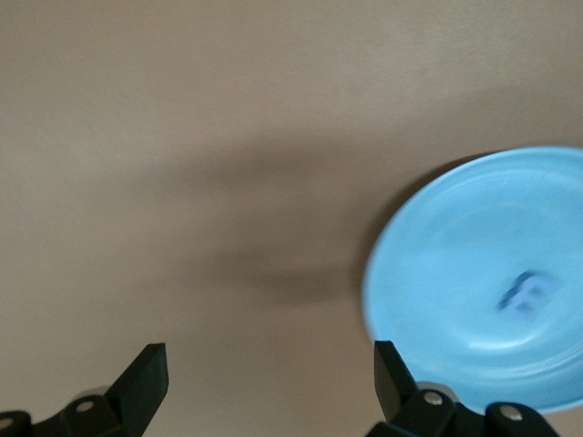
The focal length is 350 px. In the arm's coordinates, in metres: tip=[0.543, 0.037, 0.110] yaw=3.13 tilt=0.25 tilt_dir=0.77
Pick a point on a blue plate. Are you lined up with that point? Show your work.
Blue plate: pixel (475, 272)
Going straight down, the gripper lands at: (303, 257)
Error right in the image ≈ 0.123 m
Error up in the image ≈ -0.005 m
Image right, in the arm's axes = (cos(yaw), sin(yaw)) = (cos(3.13), sin(3.13)) = (-1.000, 0.012)
Image up, in the arm's axes = (-sin(yaw), cos(yaw)) = (-0.012, -1.000)
Move = error right × image right + error up × image up = 0.123 × (-1.000, 0.012) + (-0.005) × (-0.012, -1.000) = (-0.123, 0.006) m
New position = tip + move = (0.543, 0.037) + (-0.123, 0.006) = (0.420, 0.043) m
Length of the move = √((-0.123)² + 0.006²) = 0.123 m
Lined up (within 0.02 m)? 0.123 ≥ 0.02, so no
